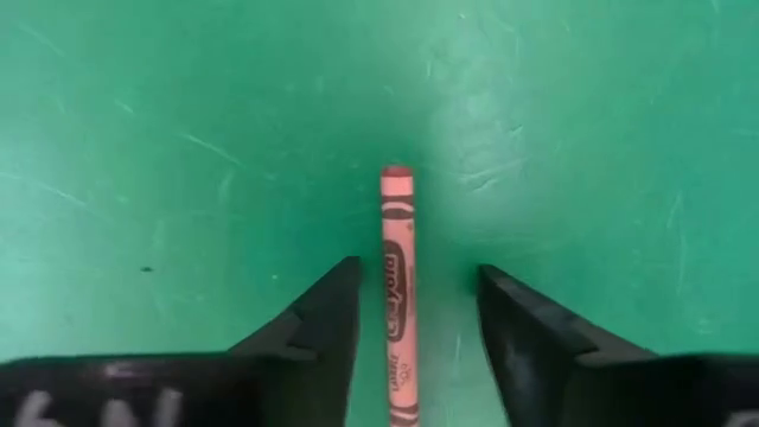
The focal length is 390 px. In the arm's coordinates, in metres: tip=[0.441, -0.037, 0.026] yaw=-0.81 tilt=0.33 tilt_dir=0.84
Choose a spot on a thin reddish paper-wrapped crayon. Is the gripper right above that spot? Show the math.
Thin reddish paper-wrapped crayon: at (399, 291)
Spot straight below the gripper: (420, 278)
Error right in the picture ≈ -0.007 m
Error up in the picture ≈ -0.002 m
Picture right, in the arm's axes = (cos(yaw), sin(yaw)) = (cos(-0.81), sin(-0.81)) = (0.689, -0.724)
Picture up, in the arm's axes = (-sin(yaw), cos(yaw)) = (0.724, 0.689)
Move = error right * picture right + error up * picture up = -0.007 * (0.689, -0.724) + (-0.002) * (0.724, 0.689) = (-0.006, 0.004) m
Goal = tip + move = (0.441, -0.037) + (-0.006, 0.004) = (0.435, -0.033) m
Distance to move = sqrt((-0.006)^2 + 0.004^2) = 0.007 m
Lined up (within 0.02 m)? 0.007 < 0.02, so yes
